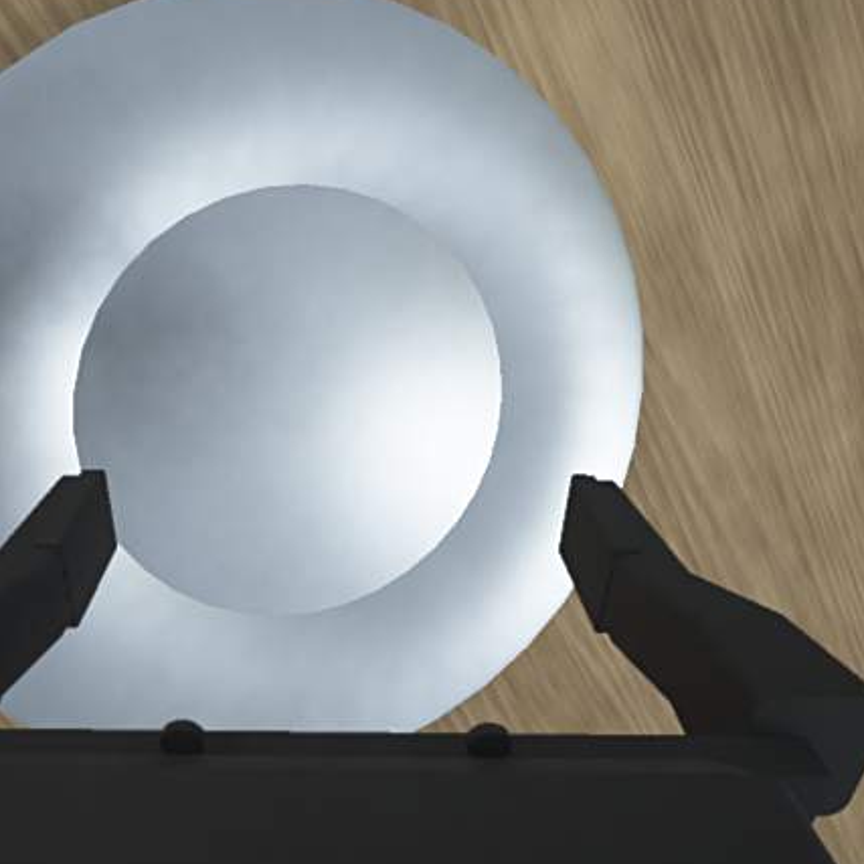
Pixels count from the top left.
> What's the remaining forward stroke to the plate seen at (251, 357)?
Around 8.7 centimetres
> To aim at the spot at pixel (340, 90), where should the TCP go, across and up or down?
Right 0.0 centimetres, up 7.6 centimetres
> How far ahead of the fingertips, in the direction they point, is the spot at pixel (340, 90)?
Around 10.7 centimetres
> I need to line up with the plate seen at (251, 357). How far sideways?
Left 2.8 centimetres
